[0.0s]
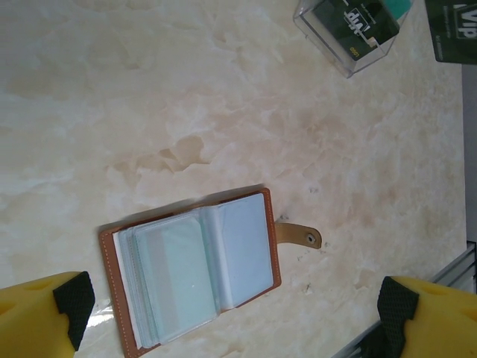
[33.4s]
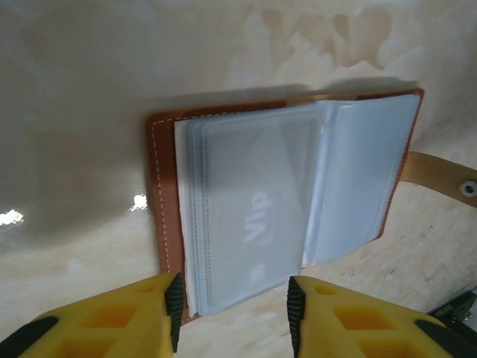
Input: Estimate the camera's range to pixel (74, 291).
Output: 112 mm
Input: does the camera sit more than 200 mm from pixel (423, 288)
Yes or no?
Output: Yes
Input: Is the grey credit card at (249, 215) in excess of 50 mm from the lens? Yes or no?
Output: Yes
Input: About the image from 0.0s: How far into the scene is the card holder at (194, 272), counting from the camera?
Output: 241 mm
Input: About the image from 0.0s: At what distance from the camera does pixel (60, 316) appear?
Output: 79 mm
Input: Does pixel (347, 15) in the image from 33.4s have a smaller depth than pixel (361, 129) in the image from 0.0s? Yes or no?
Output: Yes
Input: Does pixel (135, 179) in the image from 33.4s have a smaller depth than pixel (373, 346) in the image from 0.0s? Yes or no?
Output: Yes
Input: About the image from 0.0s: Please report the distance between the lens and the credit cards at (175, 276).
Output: 232 mm
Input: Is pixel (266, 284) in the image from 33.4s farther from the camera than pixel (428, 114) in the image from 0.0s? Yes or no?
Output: No
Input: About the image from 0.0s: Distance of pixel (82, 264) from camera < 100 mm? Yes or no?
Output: No
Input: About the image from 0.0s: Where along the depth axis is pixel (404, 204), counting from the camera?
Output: 447 mm
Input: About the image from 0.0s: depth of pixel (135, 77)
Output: 221 mm
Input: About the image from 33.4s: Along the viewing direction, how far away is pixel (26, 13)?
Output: 74 mm
